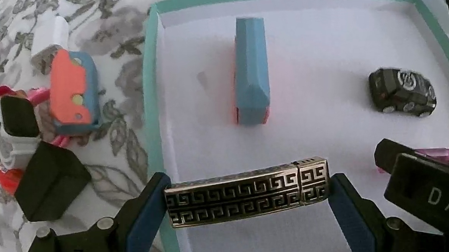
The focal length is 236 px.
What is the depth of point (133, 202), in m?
0.085
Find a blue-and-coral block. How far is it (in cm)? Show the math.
Location: (251, 73)
Endpoints: (235, 71), (268, 71)
Span in the image = 268 - 235 = 33 px
Real span ≈ 1.9 cm
Depth = focal length * real span / span in the image = 236 * 1.9 / 33 = 13.6 cm
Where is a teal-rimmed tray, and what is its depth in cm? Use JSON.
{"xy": [152, 96], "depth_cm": 13.7}
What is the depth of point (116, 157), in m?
0.146
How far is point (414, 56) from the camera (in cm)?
19.6
